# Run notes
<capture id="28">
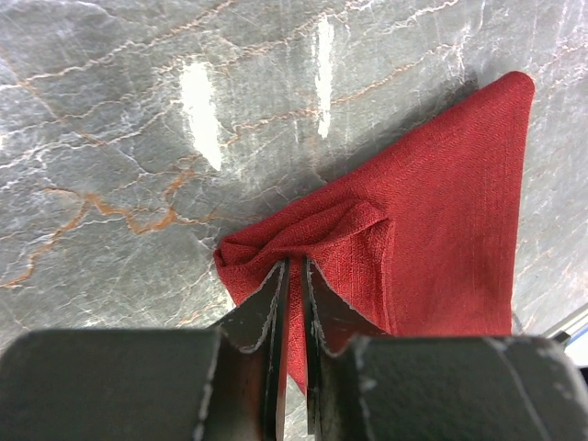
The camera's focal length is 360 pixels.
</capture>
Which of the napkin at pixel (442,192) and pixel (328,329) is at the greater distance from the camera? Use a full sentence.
Of the two, the napkin at pixel (442,192) and pixel (328,329), the farther is the napkin at pixel (442,192).
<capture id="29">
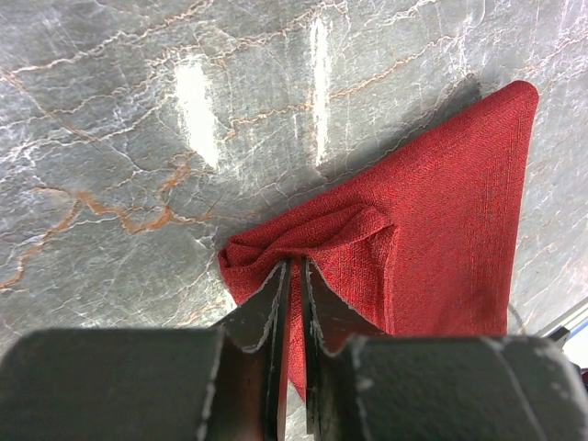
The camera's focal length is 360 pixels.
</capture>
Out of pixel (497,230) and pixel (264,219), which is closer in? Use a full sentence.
Between pixel (497,230) and pixel (264,219), the lens is nearest to pixel (264,219).
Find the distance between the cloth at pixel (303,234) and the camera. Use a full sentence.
The distance between the lens and the cloth at pixel (303,234) is 15 cm.
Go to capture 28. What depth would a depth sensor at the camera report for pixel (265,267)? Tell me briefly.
The distance from the camera to pixel (265,267) is 15 cm.
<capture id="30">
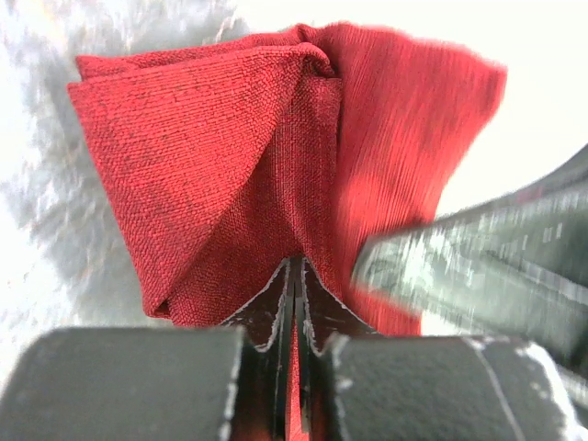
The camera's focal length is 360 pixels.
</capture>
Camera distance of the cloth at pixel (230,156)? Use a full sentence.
The range from the camera to the cloth at pixel (230,156) is 11 cm.
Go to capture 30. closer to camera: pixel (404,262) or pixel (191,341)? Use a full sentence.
Looking at pixel (404,262) and pixel (191,341), what sits nearer the lens is pixel (191,341).
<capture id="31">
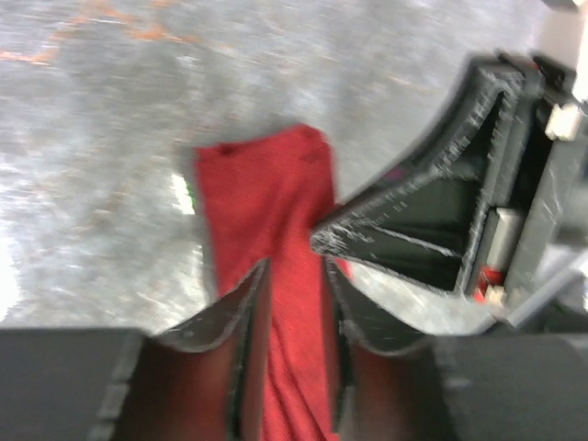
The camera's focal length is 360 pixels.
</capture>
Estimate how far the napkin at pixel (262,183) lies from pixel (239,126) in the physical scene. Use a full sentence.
A string stretched from pixel (239,126) to the napkin at pixel (262,183) would measure 3 cm.
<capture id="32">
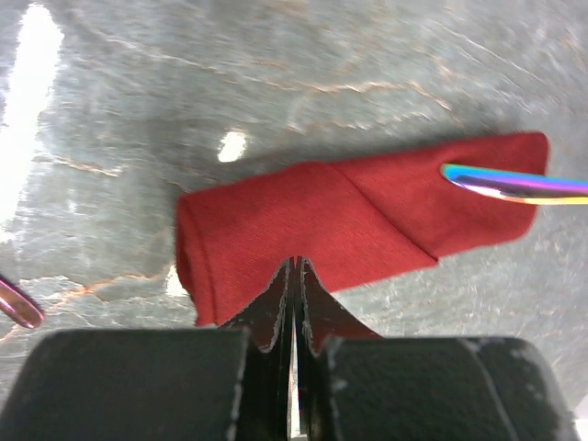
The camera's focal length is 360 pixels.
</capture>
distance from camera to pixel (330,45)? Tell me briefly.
In camera coordinates, pixel (330,45) has a depth of 18 cm.
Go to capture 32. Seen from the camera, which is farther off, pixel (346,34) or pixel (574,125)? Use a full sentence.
Of pixel (346,34) and pixel (574,125), the one with the larger depth is pixel (574,125).
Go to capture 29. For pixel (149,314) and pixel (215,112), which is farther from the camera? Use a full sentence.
Between pixel (149,314) and pixel (215,112), the greater distance from the camera belongs to pixel (149,314).
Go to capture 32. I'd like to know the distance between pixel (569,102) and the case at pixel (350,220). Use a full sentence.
The estimated distance from the case at pixel (350,220) to pixel (569,102) is 23 cm.
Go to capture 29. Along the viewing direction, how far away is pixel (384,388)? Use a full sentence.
Relative to the camera, pixel (384,388) sits at a depth of 3 cm.
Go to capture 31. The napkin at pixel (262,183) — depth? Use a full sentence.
The image puts the napkin at pixel (262,183) at a depth of 21 cm.
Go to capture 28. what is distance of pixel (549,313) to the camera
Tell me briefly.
The distance from the camera to pixel (549,313) is 42 cm.
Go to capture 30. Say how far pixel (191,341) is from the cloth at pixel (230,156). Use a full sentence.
The direct distance between pixel (191,341) and the cloth at pixel (230,156) works out to 9 cm.
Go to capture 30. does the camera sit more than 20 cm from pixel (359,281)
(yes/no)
no
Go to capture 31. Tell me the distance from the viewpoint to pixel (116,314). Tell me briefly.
The range from the camera to pixel (116,314) is 18 cm.
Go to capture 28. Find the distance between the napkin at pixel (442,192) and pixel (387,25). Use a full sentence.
The vector from the napkin at pixel (442,192) to pixel (387,25) has a length of 9 cm.
